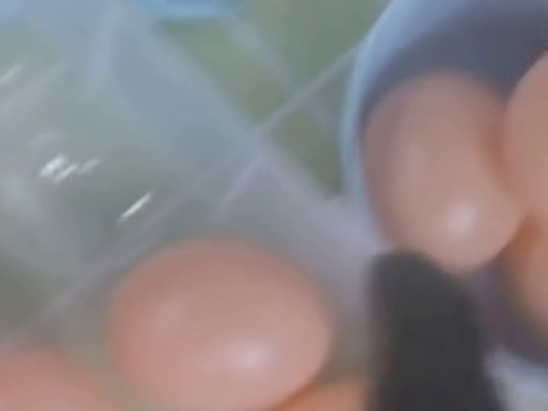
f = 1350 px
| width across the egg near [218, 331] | 4.5 cm |
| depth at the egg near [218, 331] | 30.8 cm |
